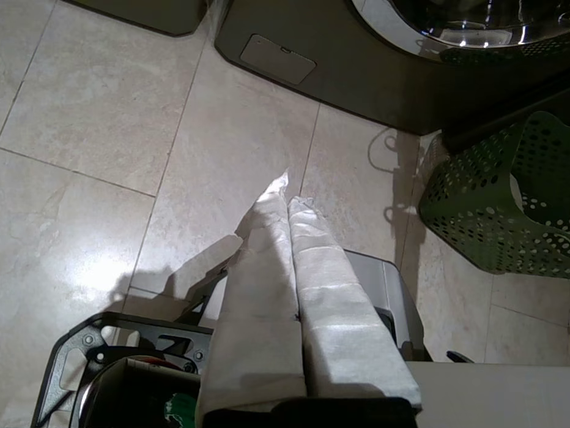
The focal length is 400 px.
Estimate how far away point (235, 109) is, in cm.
101.4
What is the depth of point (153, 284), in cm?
89.5
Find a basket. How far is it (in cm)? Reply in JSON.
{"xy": [552, 231], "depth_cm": 83.7}
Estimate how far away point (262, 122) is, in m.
1.031
